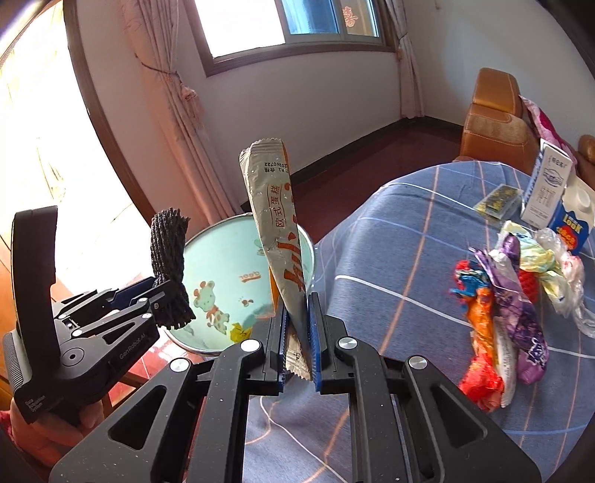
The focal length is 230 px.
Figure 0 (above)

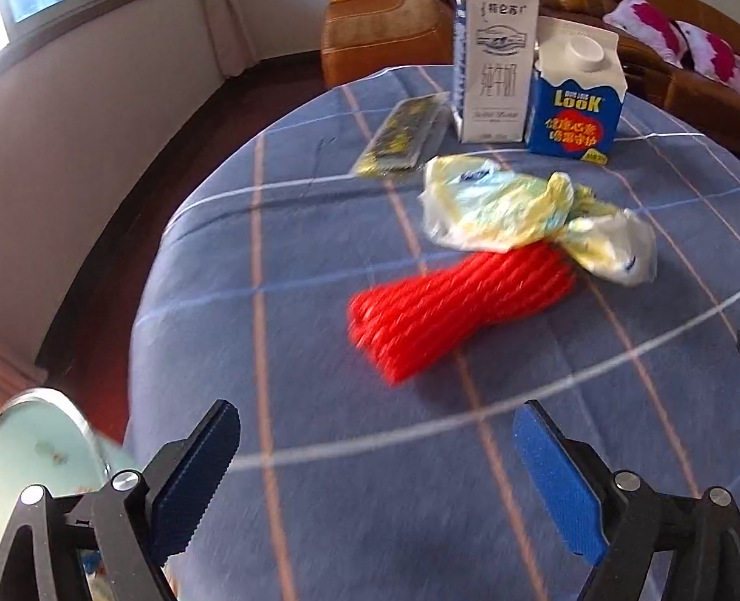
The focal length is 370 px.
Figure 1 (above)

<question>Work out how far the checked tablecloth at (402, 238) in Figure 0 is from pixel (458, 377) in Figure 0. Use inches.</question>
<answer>6.4 inches</answer>
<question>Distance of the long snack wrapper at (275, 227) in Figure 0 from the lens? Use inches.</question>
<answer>4.1 inches</answer>
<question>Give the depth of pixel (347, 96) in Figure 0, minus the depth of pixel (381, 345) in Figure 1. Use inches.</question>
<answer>50.2 inches</answer>
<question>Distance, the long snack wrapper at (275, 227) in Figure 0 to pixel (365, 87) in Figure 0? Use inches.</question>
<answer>77.5 inches</answer>
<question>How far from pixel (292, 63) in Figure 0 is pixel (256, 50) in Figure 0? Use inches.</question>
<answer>9.6 inches</answer>
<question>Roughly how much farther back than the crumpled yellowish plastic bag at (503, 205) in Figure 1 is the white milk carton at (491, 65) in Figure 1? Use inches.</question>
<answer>2.2 inches</answer>
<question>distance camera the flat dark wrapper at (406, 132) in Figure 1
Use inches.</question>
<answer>10.3 inches</answer>
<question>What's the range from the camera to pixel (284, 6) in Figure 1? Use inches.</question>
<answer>70.6 inches</answer>
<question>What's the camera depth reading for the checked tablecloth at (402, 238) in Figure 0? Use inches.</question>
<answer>9.5 inches</answer>
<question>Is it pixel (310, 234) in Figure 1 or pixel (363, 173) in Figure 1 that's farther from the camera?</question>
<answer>pixel (363, 173) in Figure 1</answer>
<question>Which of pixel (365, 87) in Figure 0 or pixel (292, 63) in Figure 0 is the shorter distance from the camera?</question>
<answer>pixel (292, 63) in Figure 0</answer>
